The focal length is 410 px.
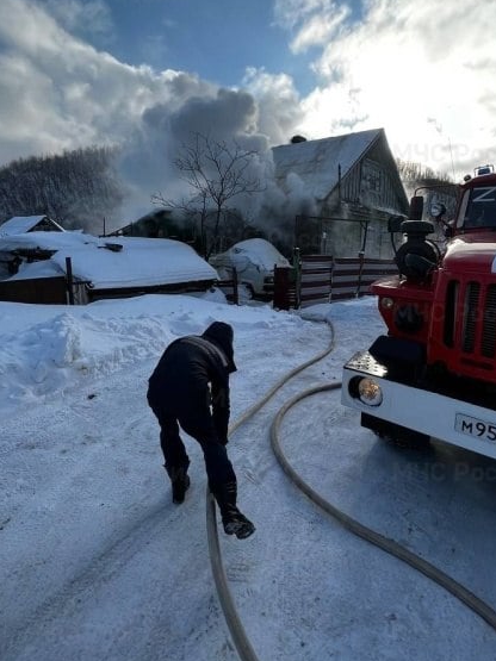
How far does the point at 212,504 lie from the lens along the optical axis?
2804mm

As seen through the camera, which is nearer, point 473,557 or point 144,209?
point 473,557

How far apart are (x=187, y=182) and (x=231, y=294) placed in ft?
26.6

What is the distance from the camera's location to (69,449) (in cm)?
382

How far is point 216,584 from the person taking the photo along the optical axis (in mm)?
2350

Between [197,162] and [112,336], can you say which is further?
[197,162]

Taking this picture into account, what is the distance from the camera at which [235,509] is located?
266cm

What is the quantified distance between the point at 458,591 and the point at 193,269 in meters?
11.4

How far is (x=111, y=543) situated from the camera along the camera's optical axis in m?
2.81

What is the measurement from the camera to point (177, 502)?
10.3 feet

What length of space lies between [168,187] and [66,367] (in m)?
16.4

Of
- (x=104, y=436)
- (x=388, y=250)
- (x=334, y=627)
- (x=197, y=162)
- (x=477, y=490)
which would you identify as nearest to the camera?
(x=334, y=627)

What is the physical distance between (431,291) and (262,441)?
2.04m

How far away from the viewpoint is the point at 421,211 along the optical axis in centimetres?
416

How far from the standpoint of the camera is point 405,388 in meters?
2.81

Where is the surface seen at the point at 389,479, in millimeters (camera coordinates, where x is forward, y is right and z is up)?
(3447, 1137, -1161)

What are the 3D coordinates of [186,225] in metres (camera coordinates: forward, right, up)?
(18.36, -2.82, 4.91)

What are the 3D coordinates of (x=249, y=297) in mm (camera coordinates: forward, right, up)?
(15173, 75, 1337)

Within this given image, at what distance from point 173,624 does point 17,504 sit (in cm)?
155

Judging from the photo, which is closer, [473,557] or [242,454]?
[473,557]

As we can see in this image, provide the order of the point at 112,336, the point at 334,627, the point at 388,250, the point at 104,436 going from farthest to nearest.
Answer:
the point at 388,250
the point at 112,336
the point at 104,436
the point at 334,627

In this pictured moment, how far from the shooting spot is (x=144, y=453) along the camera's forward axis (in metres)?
3.77

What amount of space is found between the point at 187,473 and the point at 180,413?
951 millimetres
